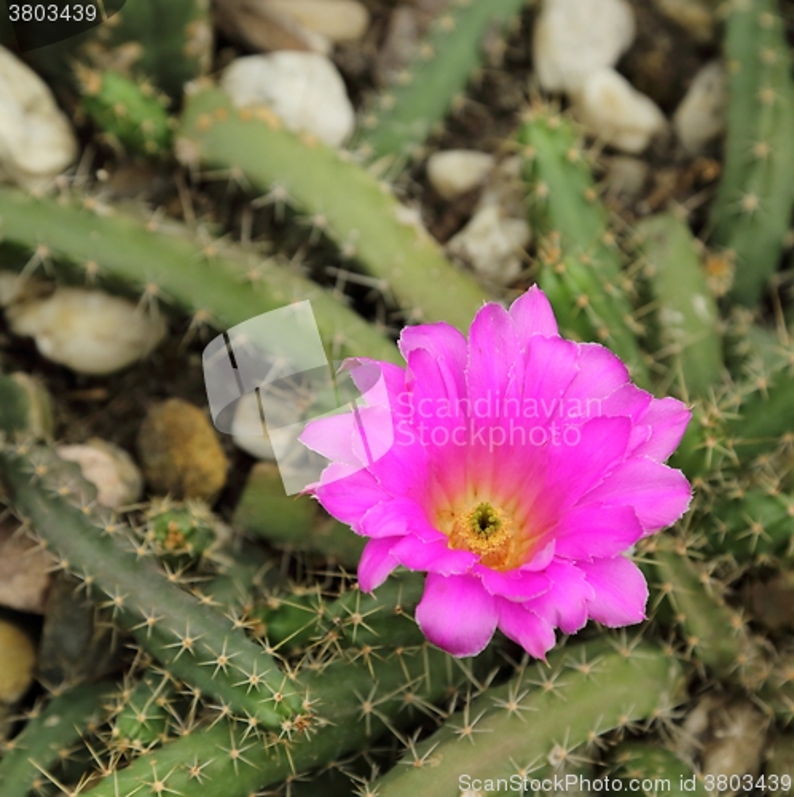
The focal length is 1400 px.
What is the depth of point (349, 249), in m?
0.34
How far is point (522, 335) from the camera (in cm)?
26.7
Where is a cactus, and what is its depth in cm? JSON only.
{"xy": [330, 201], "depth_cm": 34.3}
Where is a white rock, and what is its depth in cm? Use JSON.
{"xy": [88, 329], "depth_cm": 34.9}
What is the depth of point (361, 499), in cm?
25.4
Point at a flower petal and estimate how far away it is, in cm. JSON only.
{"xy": [646, 491], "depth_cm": 25.7}
